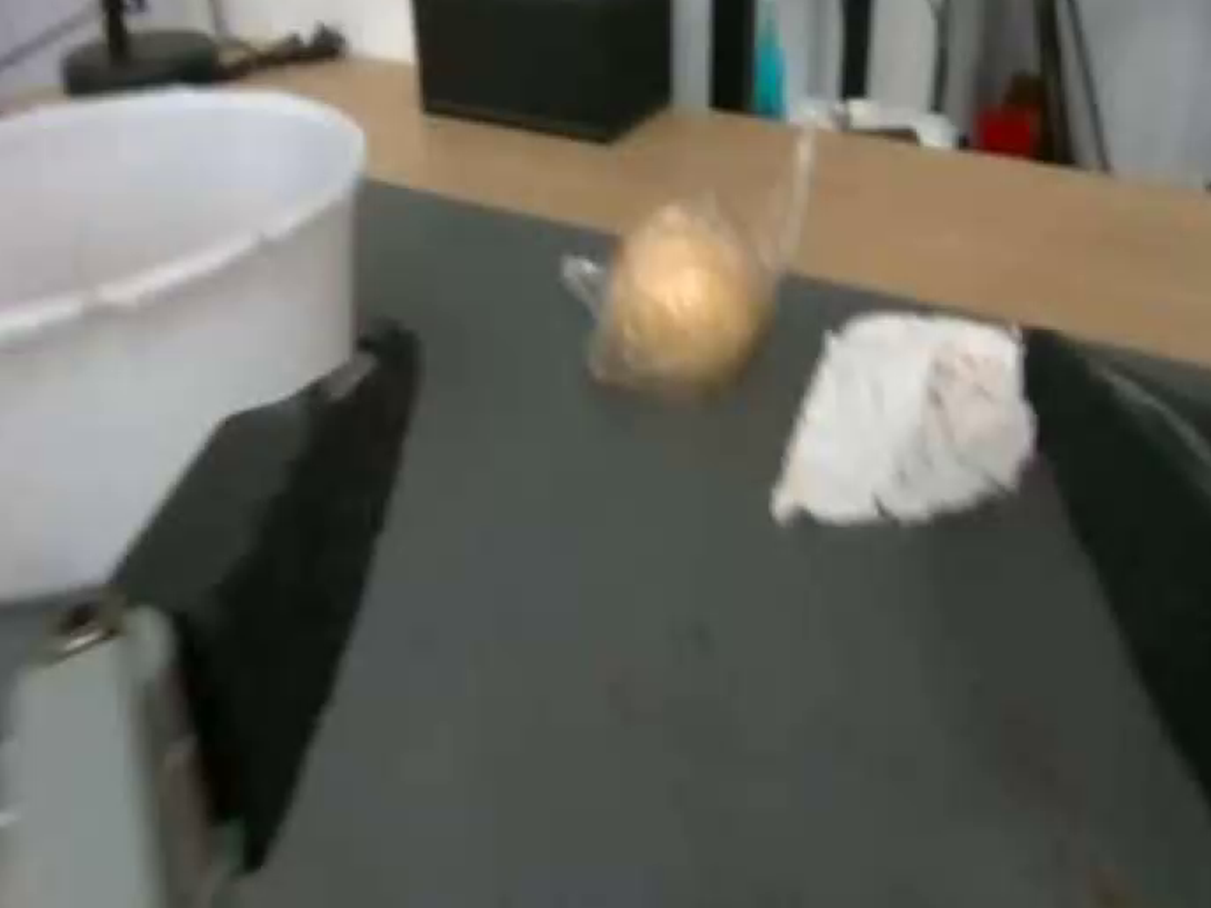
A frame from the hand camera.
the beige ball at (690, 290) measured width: 0.077 meters.
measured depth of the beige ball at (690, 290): 0.405 meters.
